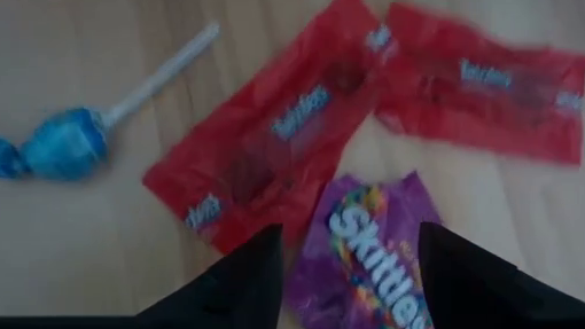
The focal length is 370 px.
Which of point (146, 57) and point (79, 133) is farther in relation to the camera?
point (146, 57)

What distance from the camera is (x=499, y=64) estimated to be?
16.9 centimetres

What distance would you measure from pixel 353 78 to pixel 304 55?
0.02 metres

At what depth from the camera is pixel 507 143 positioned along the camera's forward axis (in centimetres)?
16.9

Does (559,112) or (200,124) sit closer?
(200,124)

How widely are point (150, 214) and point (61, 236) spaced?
2.8 cm

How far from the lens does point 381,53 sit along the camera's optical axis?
0.15 metres

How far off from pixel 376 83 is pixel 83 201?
0.12 metres

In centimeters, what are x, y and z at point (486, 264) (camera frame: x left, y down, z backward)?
(-4.0, 2.0, -7.4)

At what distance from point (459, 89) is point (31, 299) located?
0.18 meters

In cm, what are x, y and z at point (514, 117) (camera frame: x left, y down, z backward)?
(-10.3, -2.2, -16.9)

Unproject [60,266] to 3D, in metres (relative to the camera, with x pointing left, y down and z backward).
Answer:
(0.075, 0.033, -0.122)

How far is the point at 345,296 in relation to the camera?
13.4 centimetres

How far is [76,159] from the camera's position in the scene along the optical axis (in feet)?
0.38

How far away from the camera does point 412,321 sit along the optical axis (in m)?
0.14

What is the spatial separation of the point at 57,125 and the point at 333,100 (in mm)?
91

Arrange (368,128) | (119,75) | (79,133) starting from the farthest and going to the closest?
(368,128), (119,75), (79,133)

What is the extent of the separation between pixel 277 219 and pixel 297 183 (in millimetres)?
15

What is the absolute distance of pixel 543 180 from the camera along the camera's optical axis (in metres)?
0.18

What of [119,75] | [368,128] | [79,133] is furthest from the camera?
[368,128]

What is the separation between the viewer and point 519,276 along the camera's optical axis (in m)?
0.07

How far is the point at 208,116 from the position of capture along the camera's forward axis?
13.9cm

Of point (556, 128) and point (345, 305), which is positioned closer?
point (345, 305)
